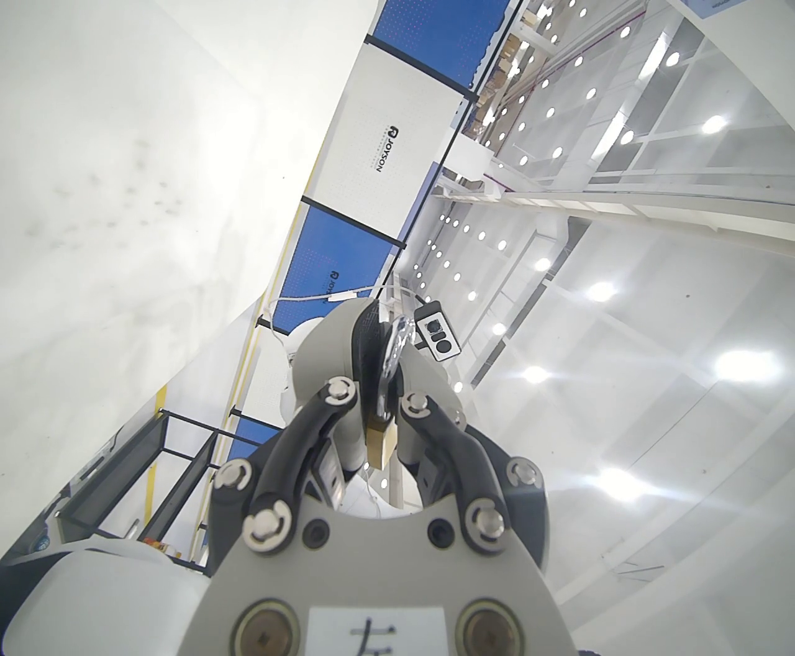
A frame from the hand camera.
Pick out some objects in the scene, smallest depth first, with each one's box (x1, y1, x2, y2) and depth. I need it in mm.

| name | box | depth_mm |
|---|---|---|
| black metal rack | [57, 409, 260, 574] | 1242 |
| blue partition panel | [373, 0, 508, 88] | 2061 |
| white partition panel | [307, 45, 461, 237] | 2365 |
| blue partition panel | [274, 207, 393, 332] | 2917 |

